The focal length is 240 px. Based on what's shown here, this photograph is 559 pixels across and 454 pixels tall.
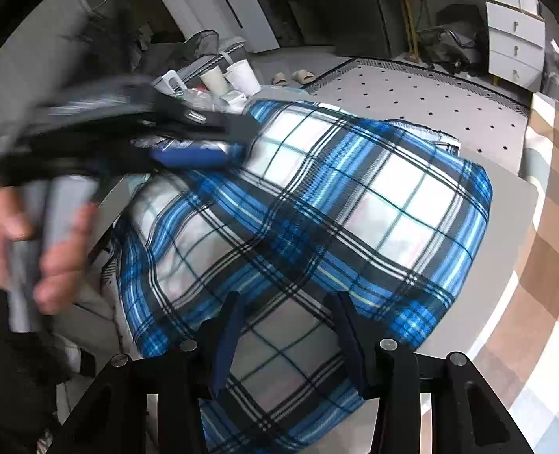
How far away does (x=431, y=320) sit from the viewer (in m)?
0.091

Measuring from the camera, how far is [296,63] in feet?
5.554

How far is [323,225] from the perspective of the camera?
123mm

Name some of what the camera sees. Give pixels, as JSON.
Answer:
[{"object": "table", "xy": [489, 277]}, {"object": "checked cloth", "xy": [557, 214]}]

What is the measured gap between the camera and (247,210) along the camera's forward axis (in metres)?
0.144

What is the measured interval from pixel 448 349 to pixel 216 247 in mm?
145

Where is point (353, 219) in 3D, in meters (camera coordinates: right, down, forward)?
(0.037, -0.004, 0.118)

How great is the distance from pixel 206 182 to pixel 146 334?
11.2 centimetres

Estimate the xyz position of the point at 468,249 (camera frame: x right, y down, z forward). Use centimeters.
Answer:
(9.8, 1.1, 9.8)

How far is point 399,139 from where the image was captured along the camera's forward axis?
0.412ft

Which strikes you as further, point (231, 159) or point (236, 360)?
point (231, 159)

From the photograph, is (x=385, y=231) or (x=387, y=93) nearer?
(x=385, y=231)

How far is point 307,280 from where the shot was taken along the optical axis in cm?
11.7

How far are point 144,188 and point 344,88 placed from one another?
4.486 feet

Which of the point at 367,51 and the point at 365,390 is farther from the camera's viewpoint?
the point at 367,51

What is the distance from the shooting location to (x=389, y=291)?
102 millimetres

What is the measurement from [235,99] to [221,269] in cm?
65.2

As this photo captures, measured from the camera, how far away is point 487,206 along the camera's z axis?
0.105 m
